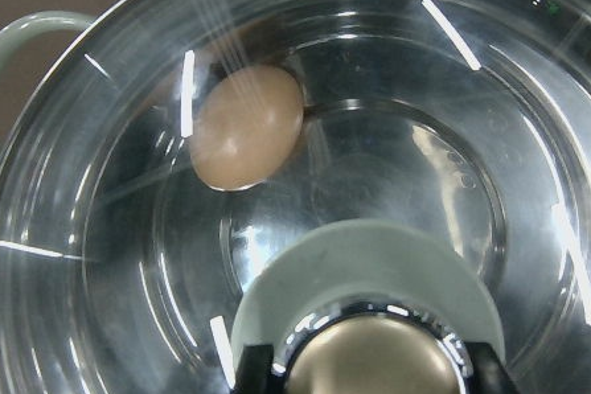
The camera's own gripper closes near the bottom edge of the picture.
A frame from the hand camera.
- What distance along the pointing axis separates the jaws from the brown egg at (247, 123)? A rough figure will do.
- Roughly 10 cm.
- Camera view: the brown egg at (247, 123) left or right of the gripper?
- Left.
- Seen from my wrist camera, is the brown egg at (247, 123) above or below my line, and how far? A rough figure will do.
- Up: 6 cm.
